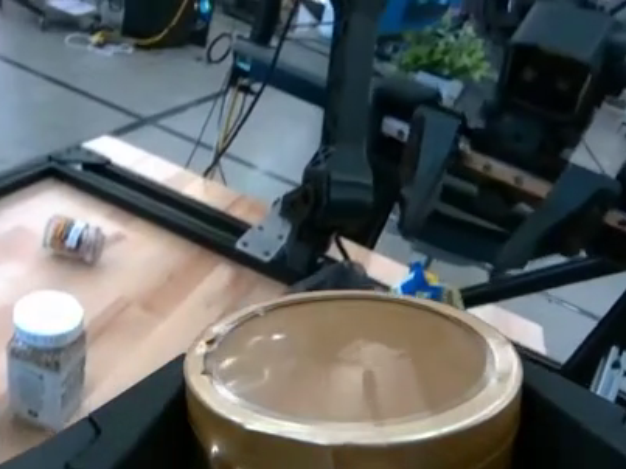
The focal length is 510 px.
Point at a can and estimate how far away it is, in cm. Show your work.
Position in the image: (354, 385)
Edge pixels: (191, 424), (518, 424)
Span in pixels = 518 - 191 = 327 px
Real span: about 5.0 cm
Depth = focal length * real span / span in pixels = 510 * 5.0 / 327 = 7.8 cm
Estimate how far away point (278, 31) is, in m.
1.106
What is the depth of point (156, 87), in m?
3.791
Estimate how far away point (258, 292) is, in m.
0.622
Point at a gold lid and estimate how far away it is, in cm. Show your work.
Position in the image: (323, 364)
Edge pixels: (185, 368), (519, 368)
Span in pixels = 519 - 185 = 334 px
Real span: about 5.5 cm
Depth = focal length * real span / span in pixels = 510 * 5.5 / 334 = 8.4 cm
